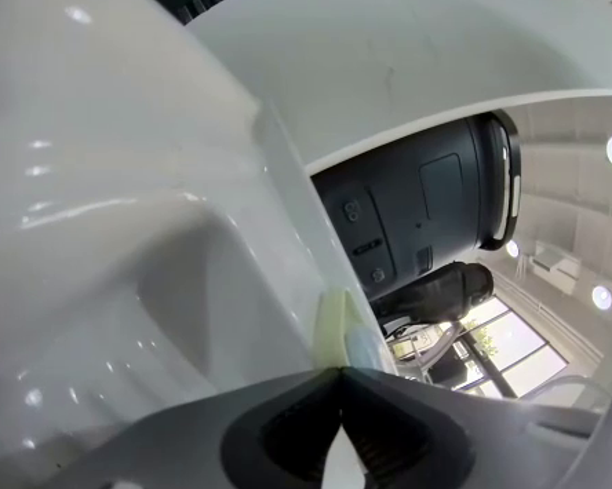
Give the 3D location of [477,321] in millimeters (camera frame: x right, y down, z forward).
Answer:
(5126, 2221, 4682)

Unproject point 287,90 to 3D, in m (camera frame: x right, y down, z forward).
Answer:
(-0.020, -0.140, 0.169)

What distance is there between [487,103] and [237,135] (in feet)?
0.835

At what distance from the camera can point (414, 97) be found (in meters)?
0.161

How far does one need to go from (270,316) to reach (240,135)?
10.9 cm

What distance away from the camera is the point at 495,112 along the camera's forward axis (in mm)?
346

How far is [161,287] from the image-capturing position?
0.081 metres

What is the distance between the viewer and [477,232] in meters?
0.539

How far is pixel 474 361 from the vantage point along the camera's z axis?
376.9 cm

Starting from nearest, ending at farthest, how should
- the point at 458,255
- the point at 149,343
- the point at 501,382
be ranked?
the point at 149,343
the point at 458,255
the point at 501,382

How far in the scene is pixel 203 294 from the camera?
92 mm

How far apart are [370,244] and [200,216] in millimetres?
509

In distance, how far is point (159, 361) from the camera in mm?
76

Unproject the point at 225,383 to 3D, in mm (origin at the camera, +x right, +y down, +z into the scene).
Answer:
(-47, 76, 98)

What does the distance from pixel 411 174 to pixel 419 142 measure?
7.8 centimetres

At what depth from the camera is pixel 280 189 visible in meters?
0.164

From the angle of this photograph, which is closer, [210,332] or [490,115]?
[210,332]

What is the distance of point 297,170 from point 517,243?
7.237 metres

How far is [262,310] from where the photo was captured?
10.1cm

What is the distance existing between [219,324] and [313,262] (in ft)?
0.304

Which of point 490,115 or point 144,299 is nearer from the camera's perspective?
point 144,299

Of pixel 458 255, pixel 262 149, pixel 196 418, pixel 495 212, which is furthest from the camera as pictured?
pixel 458 255
